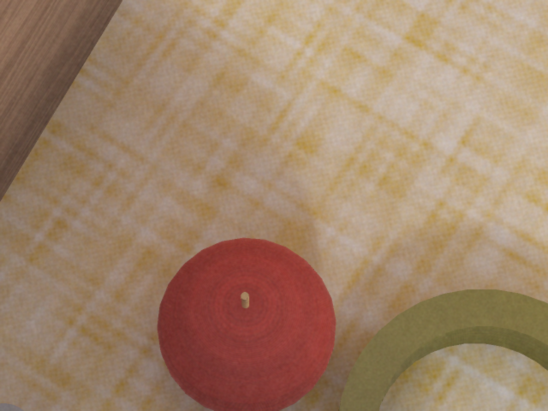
So how far away from us is the surface at <210, 261> in this picture in centimeters? Number only. Answer: 49.0
So how far away from us is the surface at <108, 139> in this picture in centimeters? Number only. Answer: 55.9
So how far away from us is the surface at <408, 137> in this picture in centimeters? Number only. Answer: 55.9
So how far away from us is the surface at <128, 203> in this picture in centimeters? Number only. Answer: 55.0
So how far away from us is the surface at <408, 235> in this picture in centimeters? Number only. Answer: 54.6
So how far away from us is the surface at <163, 334> in this picture in centimeters? Number only. Answer: 49.2
What's the as-the-crow-flies distance from the surface at <108, 139> to the surface at <408, 137> in centimeters? Number only. Answer: 11.4
How far off is the surface at <534, 326> from whoever took this picture in centimeters? Number only. Answer: 50.9
